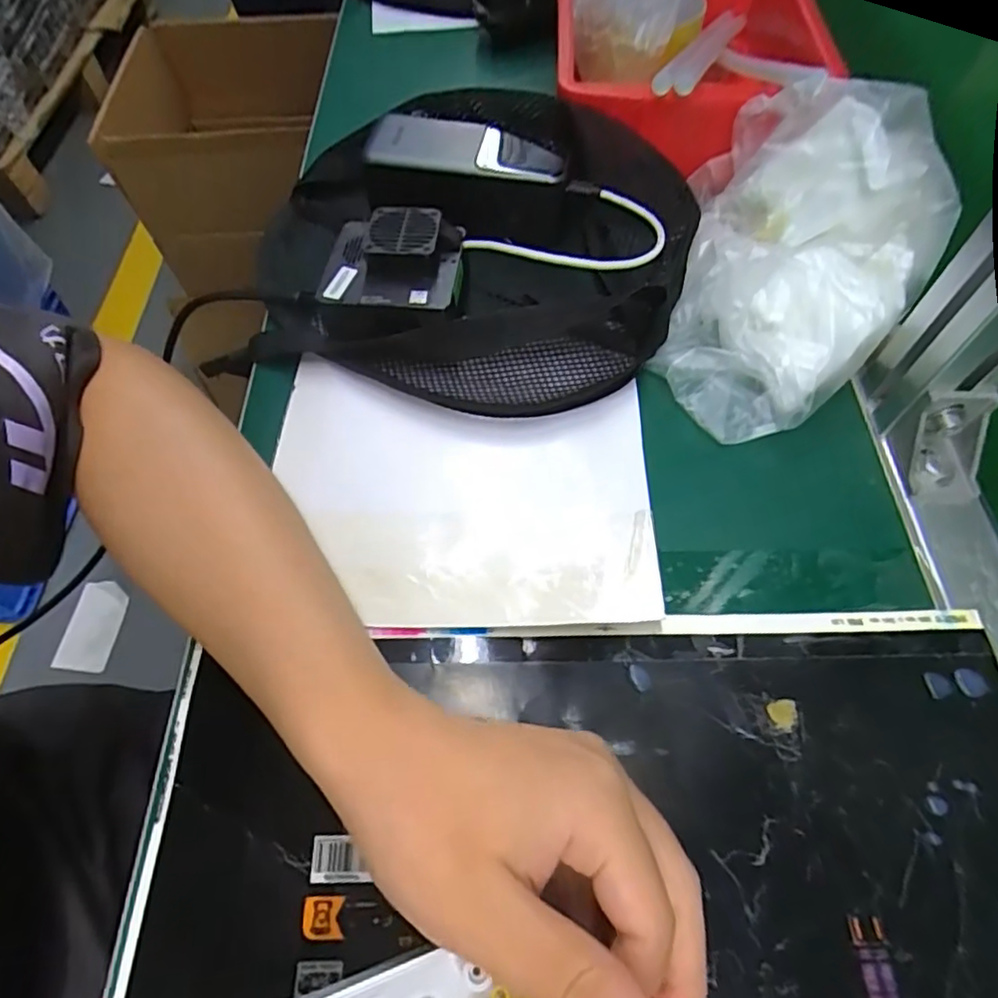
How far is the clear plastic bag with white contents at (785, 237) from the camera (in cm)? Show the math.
Edges: (922, 87), (686, 411)
Actual size ≈ 21.4 cm
Size in pixels = sqrt((922 - 686)^2 + (411 - 87)^2) = 401 px
Focal length ≈ 620 px
Depth = focal length * actual size / size in pixels = 620 * 21.4 / 401 = 33.1 cm
